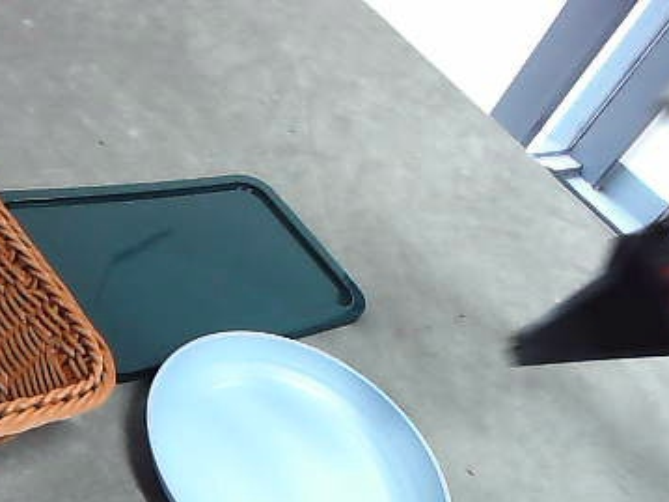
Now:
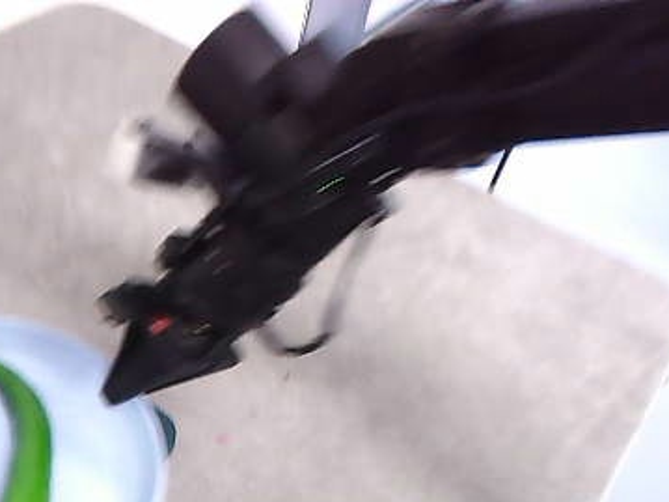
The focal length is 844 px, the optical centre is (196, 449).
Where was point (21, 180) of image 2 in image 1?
[269, 78]
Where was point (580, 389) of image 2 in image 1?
out of view
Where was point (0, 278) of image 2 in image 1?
[237, 136]
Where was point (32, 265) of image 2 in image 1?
[265, 140]
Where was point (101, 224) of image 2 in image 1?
[328, 139]
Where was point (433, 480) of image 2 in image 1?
[571, 444]
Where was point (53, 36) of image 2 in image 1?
out of view
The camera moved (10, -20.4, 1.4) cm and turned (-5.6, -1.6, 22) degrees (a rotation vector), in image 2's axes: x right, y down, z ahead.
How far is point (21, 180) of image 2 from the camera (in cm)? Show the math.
Match in image 1: (269, 78)
Lens distortion: small
Without the rotation = (269, 78) rotated by (5.6, 1.6, -22) degrees = (128, -28)
Shift in y = -28 − 180 = -208 px
Pixels from centre = -28 − 449 = -477 px
Depth = (focal length × move down − pixels from centre × move ahead) / shift = (844 × (-20.4) − (-477) × 1.4) / (-208) = (-17217.6 − (-667.8)) / (-208) = -16549.8 / (-208) = 79.6 cm
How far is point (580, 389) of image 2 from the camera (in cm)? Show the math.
Match in image 1: out of view, so can't triangulate
Estimated depth ≈ 72.0 cm
